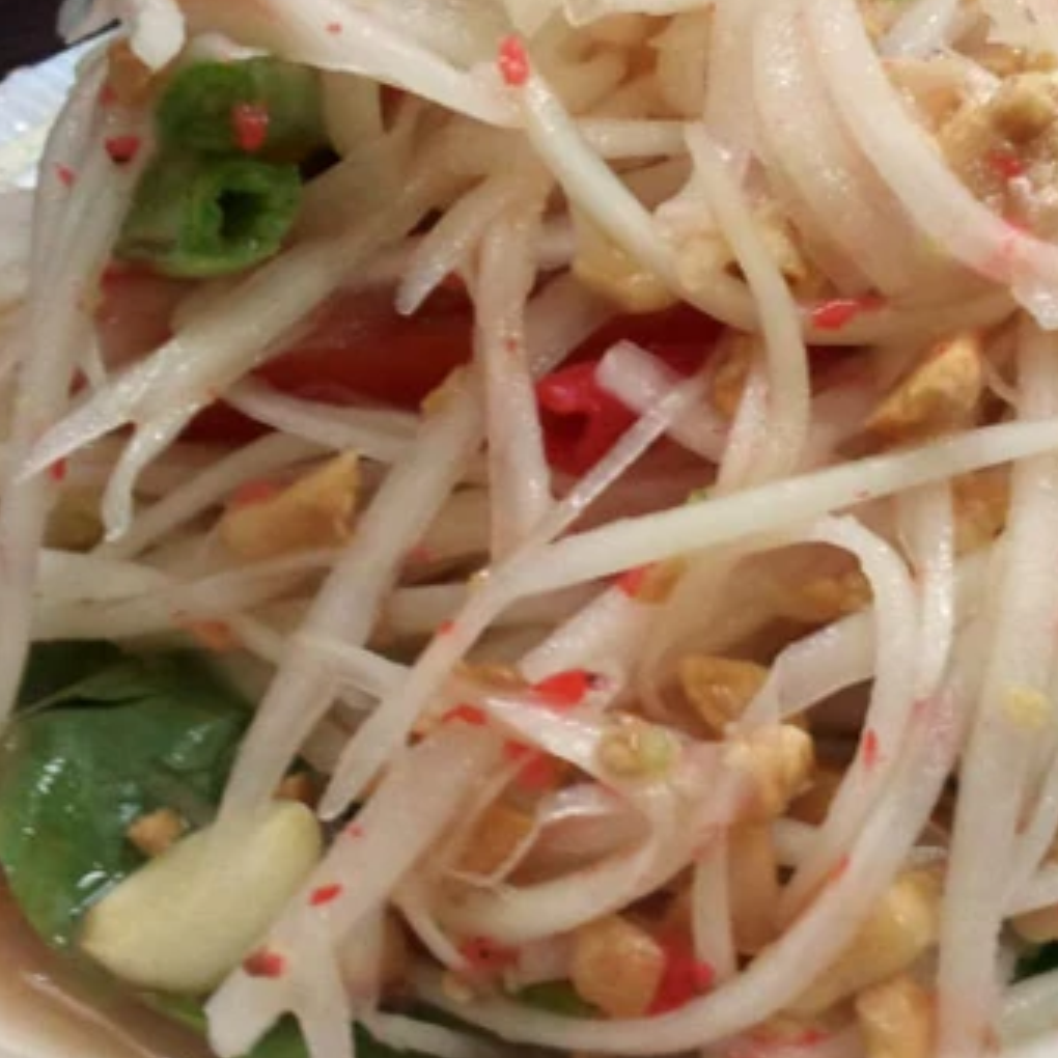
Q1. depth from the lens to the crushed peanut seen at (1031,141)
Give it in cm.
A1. Approximately 27.4 centimeters

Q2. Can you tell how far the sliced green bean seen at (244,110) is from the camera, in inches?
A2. Approximately 10.7 inches

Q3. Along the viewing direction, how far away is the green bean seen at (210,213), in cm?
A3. Approximately 27.5 centimeters

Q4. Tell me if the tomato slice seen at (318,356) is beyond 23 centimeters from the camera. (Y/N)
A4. Y

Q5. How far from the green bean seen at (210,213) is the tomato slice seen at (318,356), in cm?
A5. Approximately 2.1 centimeters

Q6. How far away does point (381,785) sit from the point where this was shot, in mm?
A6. Approximately 268 millimeters

